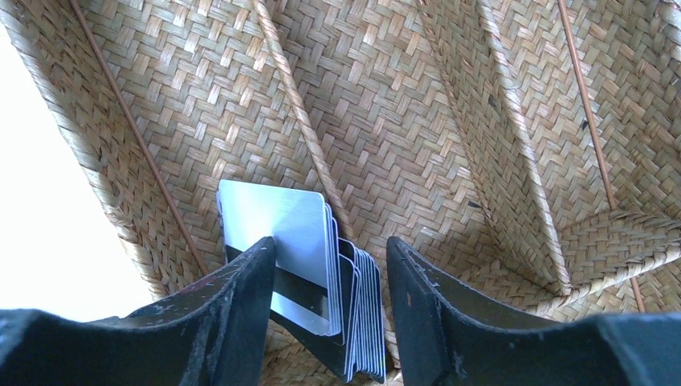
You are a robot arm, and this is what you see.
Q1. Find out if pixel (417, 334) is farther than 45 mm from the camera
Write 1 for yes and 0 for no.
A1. 1

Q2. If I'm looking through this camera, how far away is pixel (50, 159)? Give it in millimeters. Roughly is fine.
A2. Depth: 183 mm.

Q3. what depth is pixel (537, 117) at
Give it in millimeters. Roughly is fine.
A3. Somewhere near 210 mm.

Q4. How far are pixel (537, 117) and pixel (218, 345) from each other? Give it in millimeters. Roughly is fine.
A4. Close to 216 mm.

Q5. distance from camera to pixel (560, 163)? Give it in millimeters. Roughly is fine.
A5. Somewhere near 217 mm.

